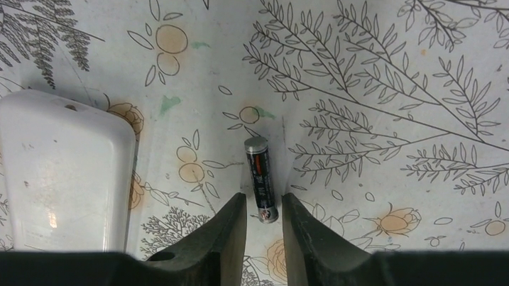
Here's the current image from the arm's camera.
From the lens, the remote at (69, 172) is about 0.13 m away.
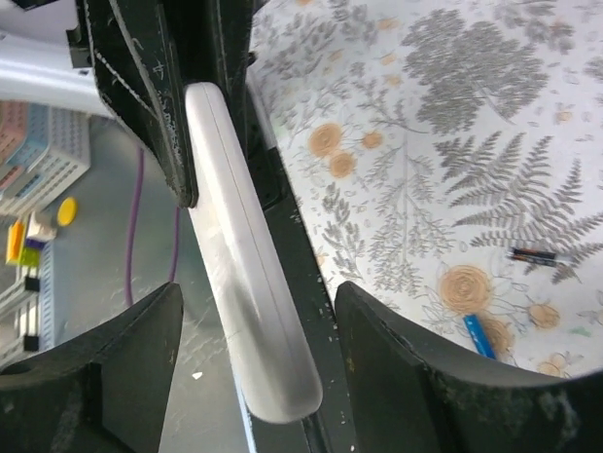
From the lens, the slim dark battery at (532, 253) is about 0.31 m away.
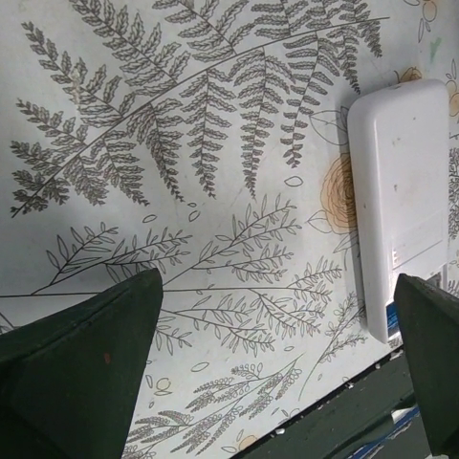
From the lens, the remote at (399, 191) is about 0.19 m away.
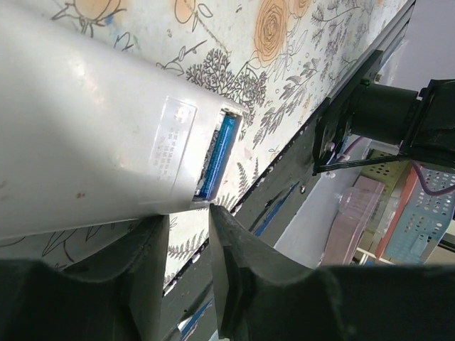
From the lens, the blue battery at (218, 156) is about 0.15 m away.
